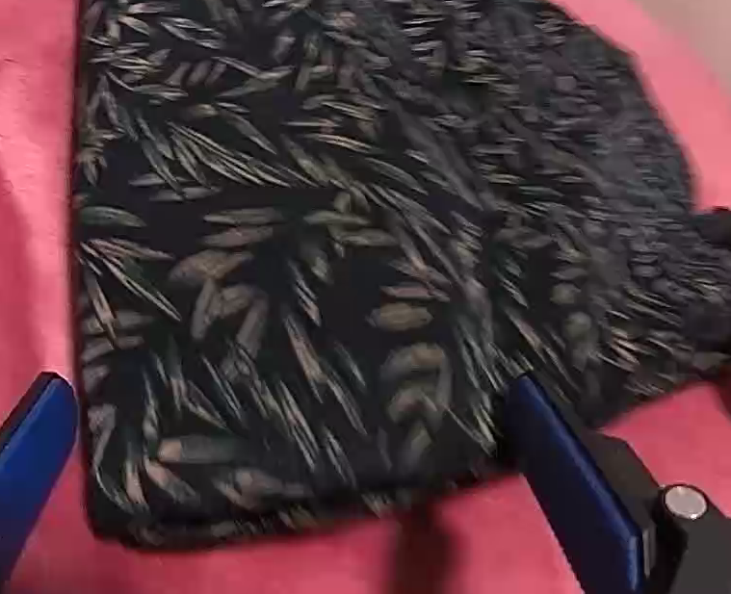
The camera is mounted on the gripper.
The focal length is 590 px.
Is point (310, 108) more in the foreground than point (348, 481)? Yes or no?
no
Compare the depth of point (236, 84) and point (78, 539). Which is farther?
point (236, 84)
What depth does the camera see point (92, 453) at (inches)?
3.6
Say the depth of point (135, 328). Give it in inches.
4.0
Tell me the distance between the camera and point (95, 372). Give it in inches.
3.8
What's the distance between point (310, 108) and point (236, 84) (inches)?
0.7
How long would a straight line from point (92, 453) to point (135, 328) be (inches)?
0.9
